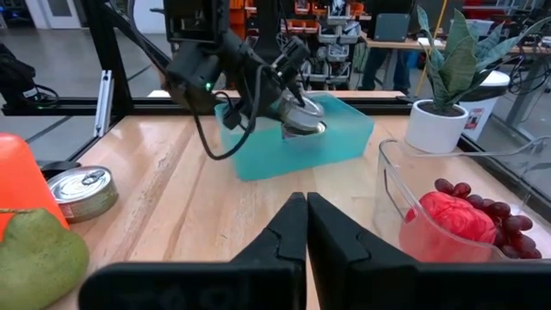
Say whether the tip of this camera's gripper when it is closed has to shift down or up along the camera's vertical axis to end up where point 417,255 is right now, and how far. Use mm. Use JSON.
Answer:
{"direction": "down", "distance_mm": 74}

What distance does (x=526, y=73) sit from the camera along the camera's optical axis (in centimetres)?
246.2

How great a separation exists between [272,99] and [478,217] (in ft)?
0.890

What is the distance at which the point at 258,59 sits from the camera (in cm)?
39.6

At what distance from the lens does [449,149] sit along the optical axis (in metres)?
0.523

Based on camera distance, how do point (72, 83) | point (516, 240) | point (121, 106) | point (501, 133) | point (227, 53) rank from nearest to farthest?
point (516, 240), point (227, 53), point (121, 106), point (501, 133), point (72, 83)

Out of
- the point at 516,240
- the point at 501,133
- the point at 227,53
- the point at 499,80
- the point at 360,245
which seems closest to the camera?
the point at 360,245

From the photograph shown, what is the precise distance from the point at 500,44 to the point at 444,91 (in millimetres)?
101

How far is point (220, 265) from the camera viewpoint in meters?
0.035

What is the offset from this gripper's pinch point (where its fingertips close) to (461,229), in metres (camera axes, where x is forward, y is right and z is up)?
(0.143, 0.157, -0.047)

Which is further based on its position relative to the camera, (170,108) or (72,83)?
(72,83)

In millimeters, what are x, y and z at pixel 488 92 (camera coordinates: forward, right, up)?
(1813, 1386, 425)

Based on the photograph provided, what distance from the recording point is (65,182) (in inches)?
14.98

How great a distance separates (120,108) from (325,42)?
1782 mm

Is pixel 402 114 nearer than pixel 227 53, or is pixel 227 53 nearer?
pixel 227 53

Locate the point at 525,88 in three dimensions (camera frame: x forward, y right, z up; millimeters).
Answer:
(2418, 2172, 604)

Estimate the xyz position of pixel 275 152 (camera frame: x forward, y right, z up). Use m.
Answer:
(0.435, -0.004, 0.007)

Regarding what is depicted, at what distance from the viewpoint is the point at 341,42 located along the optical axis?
6.786 feet

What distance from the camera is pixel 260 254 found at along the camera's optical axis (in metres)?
0.060

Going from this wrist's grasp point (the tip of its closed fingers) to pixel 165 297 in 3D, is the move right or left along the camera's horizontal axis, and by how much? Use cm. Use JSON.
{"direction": "left", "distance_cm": 2.5}

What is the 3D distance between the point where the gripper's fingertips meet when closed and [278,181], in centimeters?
33.8

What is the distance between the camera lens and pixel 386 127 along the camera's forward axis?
2.036 ft

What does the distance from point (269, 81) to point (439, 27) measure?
85.70 inches

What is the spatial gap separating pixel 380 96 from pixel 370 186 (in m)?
0.406

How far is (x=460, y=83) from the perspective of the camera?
463mm

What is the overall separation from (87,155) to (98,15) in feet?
0.935

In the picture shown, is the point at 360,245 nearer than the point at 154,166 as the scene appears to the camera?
Yes
